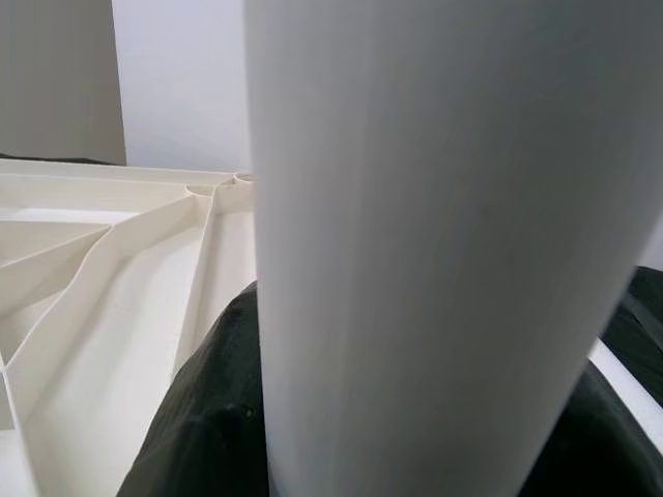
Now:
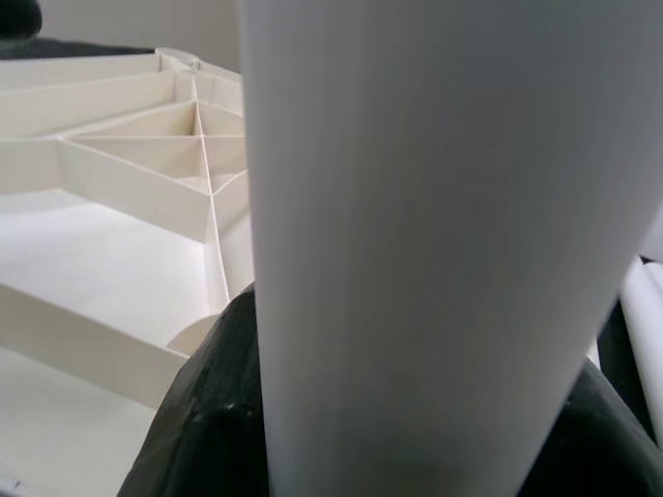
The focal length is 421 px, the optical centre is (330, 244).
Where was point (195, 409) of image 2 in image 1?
on the gripper
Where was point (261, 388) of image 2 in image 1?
on the gripper
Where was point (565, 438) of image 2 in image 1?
on the gripper
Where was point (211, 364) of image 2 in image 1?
on the gripper
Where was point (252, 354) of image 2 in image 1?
on the gripper
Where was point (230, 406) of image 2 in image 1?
on the gripper
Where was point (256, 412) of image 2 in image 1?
on the gripper
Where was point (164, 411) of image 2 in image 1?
on the gripper
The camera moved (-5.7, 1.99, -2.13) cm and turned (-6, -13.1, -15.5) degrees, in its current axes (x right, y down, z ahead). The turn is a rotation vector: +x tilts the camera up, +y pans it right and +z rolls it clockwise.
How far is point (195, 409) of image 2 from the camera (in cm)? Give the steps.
Same point in image 1: it moves with the camera, so can't triangulate
Depth ≈ 5.6 cm
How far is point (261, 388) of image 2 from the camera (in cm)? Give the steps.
Same point in image 1: it moves with the camera, so can't triangulate
Depth ≈ 5.8 cm
